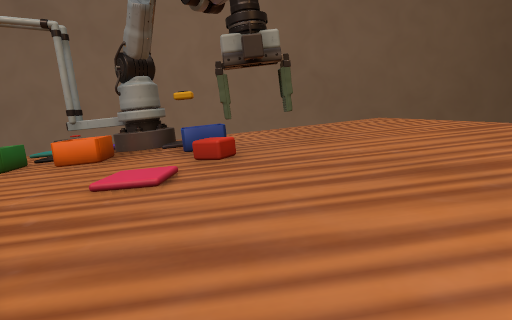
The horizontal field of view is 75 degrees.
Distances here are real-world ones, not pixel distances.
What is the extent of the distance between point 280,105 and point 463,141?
9.488 feet

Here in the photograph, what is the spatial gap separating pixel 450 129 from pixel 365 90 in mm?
2933

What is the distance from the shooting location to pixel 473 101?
3.542 metres

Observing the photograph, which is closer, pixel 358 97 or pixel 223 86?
pixel 223 86

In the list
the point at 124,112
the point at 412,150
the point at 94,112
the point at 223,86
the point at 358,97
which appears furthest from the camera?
the point at 358,97

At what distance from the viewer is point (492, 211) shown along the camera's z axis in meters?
0.209

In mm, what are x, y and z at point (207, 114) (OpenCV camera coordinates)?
(-476, -447, 3266)

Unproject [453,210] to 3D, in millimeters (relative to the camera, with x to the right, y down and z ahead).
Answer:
(129, 33, 217)

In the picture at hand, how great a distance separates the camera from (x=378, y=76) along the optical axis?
339.3 cm

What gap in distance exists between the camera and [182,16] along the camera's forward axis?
3.111m

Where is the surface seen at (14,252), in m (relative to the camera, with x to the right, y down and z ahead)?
(-0.162, 0.062, 0.223)

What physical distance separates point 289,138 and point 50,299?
0.654 m

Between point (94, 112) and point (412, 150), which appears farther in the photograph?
point (94, 112)

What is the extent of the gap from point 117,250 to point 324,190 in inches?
6.91

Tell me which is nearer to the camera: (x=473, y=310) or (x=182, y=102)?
(x=473, y=310)

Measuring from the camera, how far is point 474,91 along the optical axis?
11.571 feet

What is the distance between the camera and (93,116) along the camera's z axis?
315.5 centimetres

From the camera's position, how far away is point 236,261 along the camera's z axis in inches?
6.94

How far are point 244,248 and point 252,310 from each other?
2.37 inches

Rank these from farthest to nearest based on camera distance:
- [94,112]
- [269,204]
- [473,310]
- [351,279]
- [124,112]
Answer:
[94,112] → [124,112] → [269,204] → [351,279] → [473,310]

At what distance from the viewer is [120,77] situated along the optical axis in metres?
0.843

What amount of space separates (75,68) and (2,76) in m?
0.642

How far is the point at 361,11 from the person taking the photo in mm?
3280
